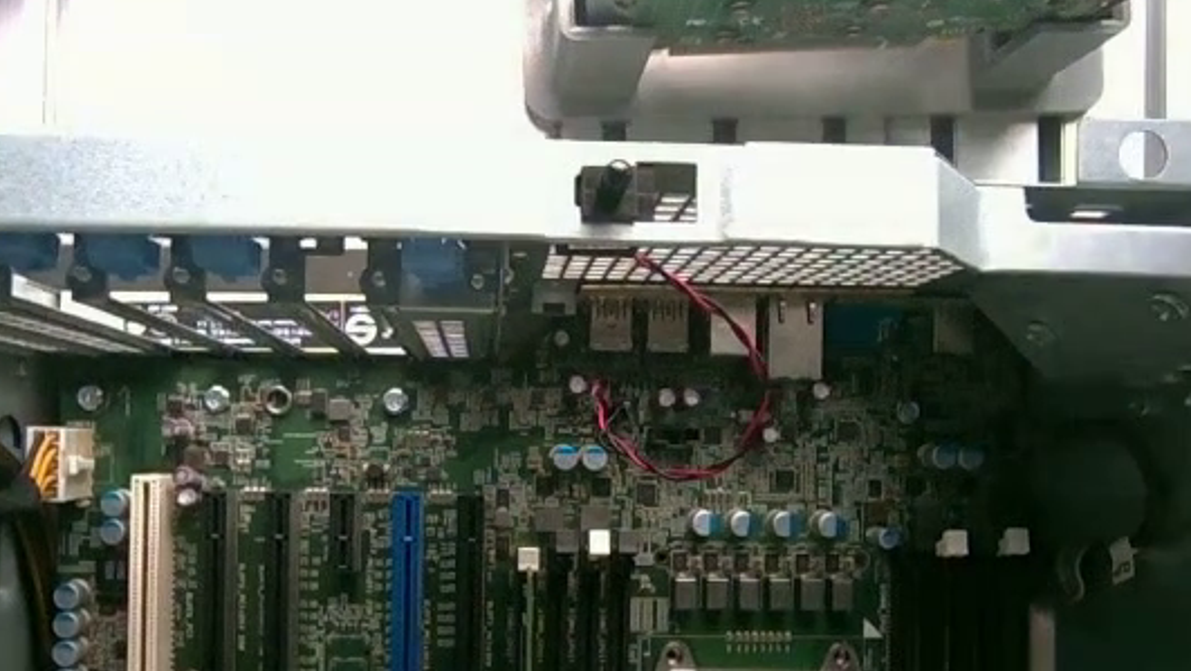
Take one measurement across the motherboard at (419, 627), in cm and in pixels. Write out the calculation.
Actual span ≈ 27.3 cm
Opposite edges: (59, 653), (891, 595)
Apparent span = √((891 − 59)² + (653 − 595)²) = 834 px
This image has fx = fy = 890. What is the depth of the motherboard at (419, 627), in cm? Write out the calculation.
Depth = focal length × actual span / apparent span = 890 × 27.3 / 834 = 29.1 cm
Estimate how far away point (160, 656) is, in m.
0.28
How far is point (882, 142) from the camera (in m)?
0.32
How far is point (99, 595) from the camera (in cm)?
28.9
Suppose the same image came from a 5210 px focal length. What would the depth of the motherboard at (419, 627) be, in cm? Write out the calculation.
Depth = focal length × actual span / apparent span = 5210 × 27.3 / 834 = 170.5 cm
